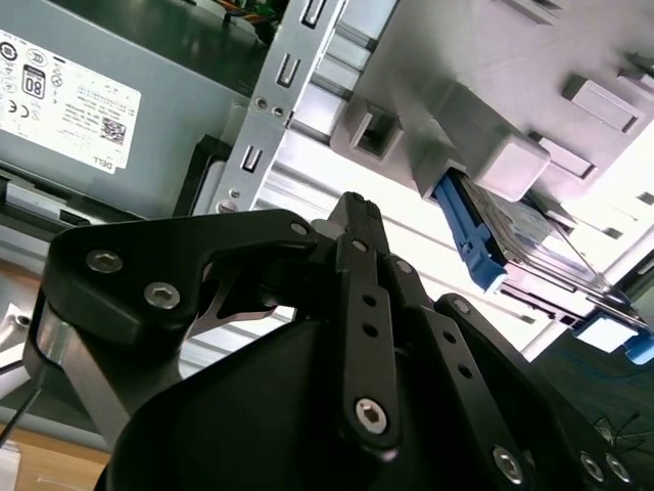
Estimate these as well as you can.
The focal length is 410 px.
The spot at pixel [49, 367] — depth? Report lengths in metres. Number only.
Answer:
0.081
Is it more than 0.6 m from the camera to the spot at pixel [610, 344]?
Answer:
No.
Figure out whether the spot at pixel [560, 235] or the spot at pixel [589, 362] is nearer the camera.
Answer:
spot at pixel [560, 235]
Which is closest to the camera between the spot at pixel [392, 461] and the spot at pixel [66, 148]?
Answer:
spot at pixel [392, 461]
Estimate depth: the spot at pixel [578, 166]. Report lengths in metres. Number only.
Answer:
0.324
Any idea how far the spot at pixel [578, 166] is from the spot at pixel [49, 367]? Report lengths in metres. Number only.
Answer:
0.367
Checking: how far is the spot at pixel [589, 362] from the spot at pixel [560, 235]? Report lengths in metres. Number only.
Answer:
1.621
